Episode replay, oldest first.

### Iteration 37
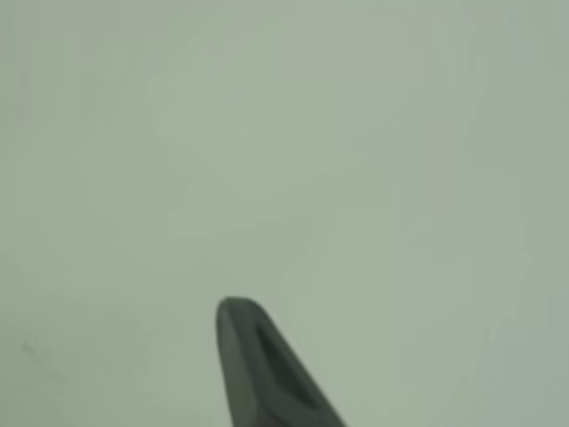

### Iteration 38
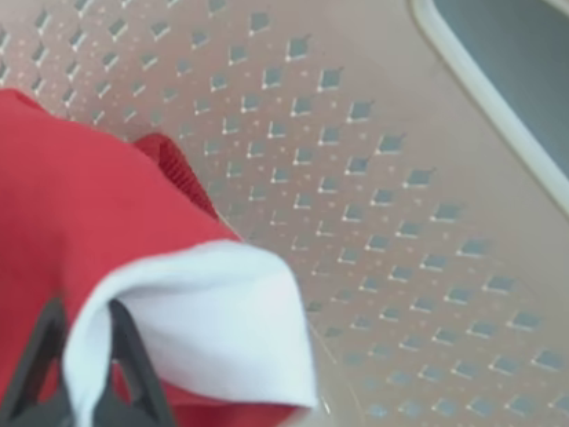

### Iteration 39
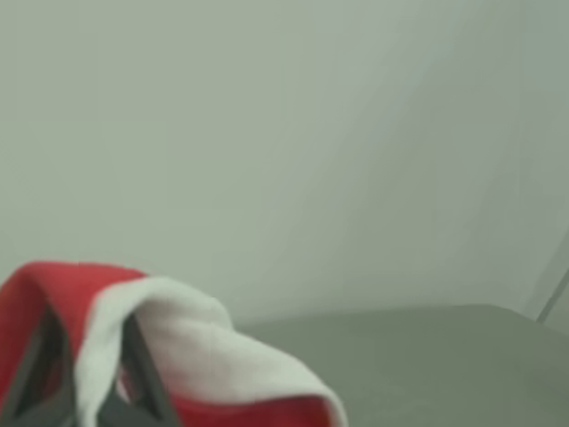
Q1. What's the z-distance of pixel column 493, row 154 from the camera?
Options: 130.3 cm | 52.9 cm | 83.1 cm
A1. 130.3 cm

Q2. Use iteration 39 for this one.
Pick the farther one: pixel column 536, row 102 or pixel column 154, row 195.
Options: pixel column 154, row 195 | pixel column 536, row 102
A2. pixel column 536, row 102

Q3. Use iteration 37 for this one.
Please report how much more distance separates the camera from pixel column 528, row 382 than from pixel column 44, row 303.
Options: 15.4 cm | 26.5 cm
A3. 15.4 cm

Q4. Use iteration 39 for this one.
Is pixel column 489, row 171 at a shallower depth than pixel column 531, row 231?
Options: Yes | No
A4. Yes

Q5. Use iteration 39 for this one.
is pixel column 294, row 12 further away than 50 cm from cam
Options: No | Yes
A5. Yes

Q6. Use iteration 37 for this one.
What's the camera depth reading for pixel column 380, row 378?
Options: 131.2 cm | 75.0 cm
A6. 75.0 cm

